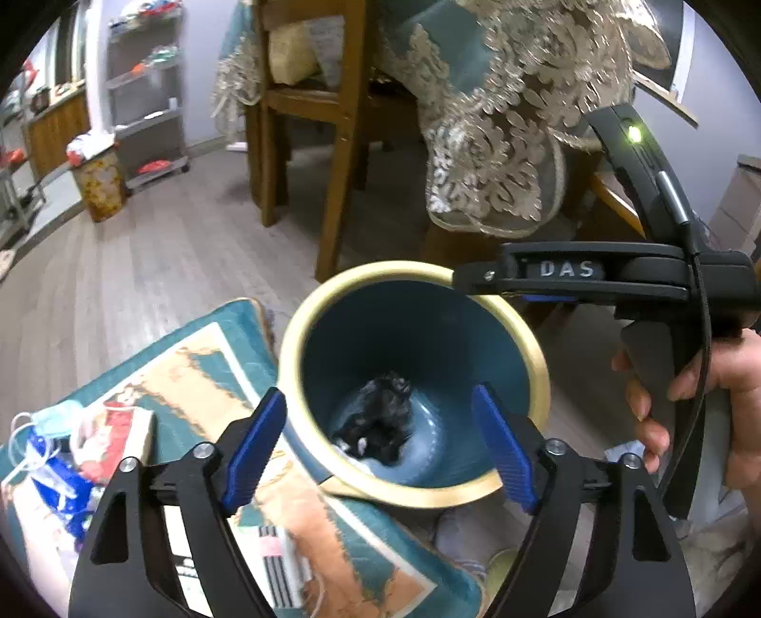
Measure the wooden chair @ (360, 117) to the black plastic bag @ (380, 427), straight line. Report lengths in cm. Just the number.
48.2
